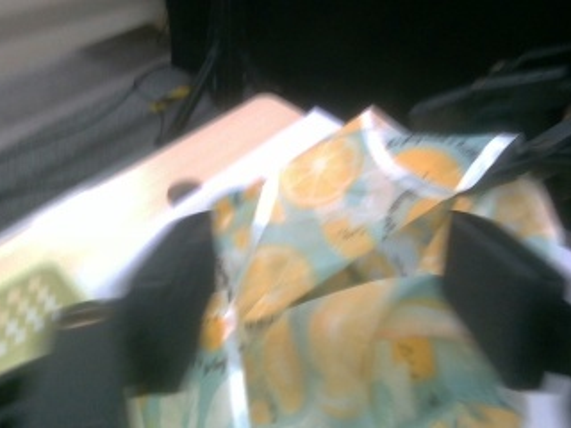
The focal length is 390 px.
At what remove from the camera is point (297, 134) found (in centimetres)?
55.3

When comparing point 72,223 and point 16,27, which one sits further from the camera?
point 16,27

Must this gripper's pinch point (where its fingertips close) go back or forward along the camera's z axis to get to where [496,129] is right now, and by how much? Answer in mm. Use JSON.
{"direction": "forward", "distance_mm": 126}

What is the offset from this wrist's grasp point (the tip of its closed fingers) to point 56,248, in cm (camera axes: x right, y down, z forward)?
(-25.8, 3.0, 30.6)

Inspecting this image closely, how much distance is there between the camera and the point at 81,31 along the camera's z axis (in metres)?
1.337

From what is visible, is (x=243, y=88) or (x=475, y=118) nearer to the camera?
(x=475, y=118)

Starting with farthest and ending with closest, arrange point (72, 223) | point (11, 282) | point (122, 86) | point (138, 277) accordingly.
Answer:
point (122, 86) > point (72, 223) > point (11, 282) > point (138, 277)

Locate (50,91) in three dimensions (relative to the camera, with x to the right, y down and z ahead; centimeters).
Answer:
(-91.6, -47.8, 152.1)

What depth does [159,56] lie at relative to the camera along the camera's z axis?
176.2 centimetres

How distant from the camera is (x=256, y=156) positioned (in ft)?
1.685

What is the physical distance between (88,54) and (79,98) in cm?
31.6

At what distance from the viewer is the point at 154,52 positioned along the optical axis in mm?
1770

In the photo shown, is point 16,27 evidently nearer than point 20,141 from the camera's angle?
Yes

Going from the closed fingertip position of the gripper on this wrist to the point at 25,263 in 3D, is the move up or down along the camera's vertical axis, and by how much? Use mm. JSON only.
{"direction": "down", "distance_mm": 43}

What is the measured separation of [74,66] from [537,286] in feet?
6.323

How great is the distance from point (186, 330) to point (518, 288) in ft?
0.206

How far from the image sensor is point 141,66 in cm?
169.6

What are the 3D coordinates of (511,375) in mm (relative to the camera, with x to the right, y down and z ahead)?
(41, 30, 69)

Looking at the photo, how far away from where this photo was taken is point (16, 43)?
1222 mm

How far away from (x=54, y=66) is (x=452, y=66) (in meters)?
1.592

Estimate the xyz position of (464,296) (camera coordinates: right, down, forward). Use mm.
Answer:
(40, 18, 85)

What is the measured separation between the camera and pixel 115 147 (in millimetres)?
1376

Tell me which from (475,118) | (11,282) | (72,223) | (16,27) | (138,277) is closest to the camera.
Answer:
(138,277)

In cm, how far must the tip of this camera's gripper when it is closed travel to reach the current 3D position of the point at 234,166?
39.8

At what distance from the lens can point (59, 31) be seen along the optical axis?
1.286 meters

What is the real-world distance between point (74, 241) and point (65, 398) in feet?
1.407
